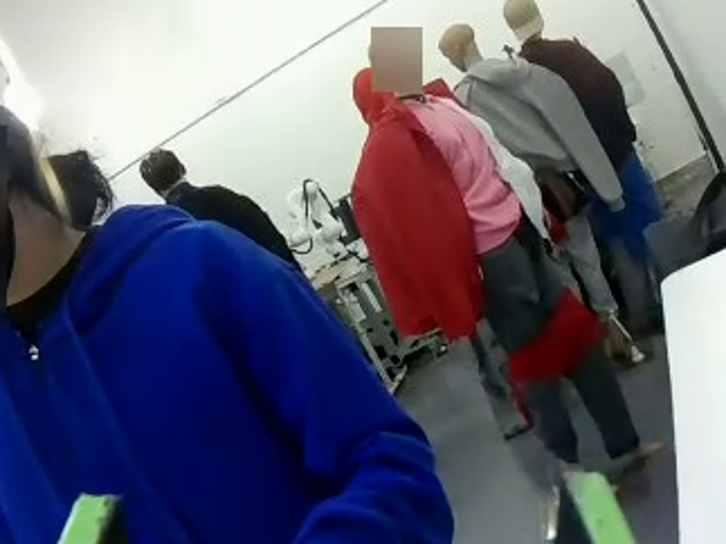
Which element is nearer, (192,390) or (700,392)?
(192,390)

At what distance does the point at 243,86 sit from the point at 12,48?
2.009 meters

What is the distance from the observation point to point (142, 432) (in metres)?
0.699

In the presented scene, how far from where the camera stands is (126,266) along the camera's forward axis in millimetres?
736

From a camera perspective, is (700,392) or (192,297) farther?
(700,392)

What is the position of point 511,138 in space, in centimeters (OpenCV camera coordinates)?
(59.5, -53.1, 317.6)

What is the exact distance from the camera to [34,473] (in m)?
0.708

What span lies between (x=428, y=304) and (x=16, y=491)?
1698mm

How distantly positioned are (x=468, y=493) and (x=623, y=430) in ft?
2.718

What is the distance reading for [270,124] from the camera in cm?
626.7

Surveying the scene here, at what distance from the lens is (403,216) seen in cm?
231.7

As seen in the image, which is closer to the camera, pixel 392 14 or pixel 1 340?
pixel 1 340

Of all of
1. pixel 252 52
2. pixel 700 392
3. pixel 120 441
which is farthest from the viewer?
pixel 252 52

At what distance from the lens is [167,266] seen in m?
0.732

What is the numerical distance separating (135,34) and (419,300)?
464.5cm

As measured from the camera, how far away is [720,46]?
3187 mm

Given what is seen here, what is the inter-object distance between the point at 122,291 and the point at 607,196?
2708mm

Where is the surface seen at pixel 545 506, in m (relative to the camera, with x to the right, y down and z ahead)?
(0.636, 0.809, 2.684)

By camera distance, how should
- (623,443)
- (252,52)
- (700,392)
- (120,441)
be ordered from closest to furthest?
(120,441) → (700,392) → (623,443) → (252,52)

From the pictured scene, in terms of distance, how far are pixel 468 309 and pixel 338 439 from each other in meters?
1.602

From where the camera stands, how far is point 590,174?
312.7 centimetres

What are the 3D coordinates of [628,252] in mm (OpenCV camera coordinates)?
(1156, -81, 3408)

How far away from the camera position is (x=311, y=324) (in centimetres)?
75.4
